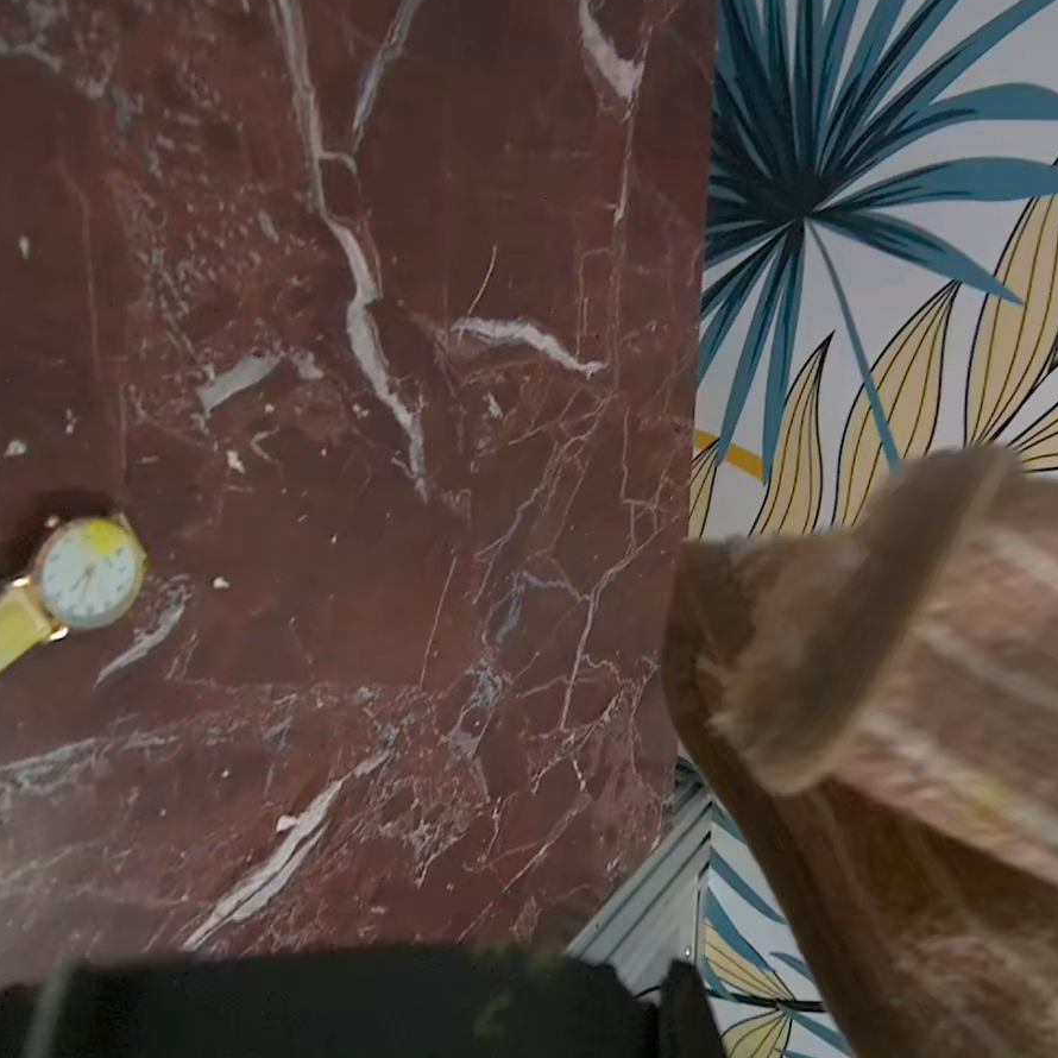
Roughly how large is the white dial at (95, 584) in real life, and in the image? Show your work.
Real size: about 3.1 cm
Endpoints: (65, 523), (114, 622)
Size in the image = sqrt((114 - 65)^2 + (622 - 523)^2) = 110 px
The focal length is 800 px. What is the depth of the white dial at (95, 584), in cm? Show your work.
Depth = focal length * real size / size in the image = 800 * 3.1 / 110 = 22.5 cm
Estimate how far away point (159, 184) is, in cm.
24.5
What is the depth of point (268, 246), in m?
0.277
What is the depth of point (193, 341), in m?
0.260
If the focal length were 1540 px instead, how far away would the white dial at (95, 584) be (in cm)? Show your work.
Depth = focal length * real size / size in the image = 1540 * 3.1 / 110 = 43.4 cm
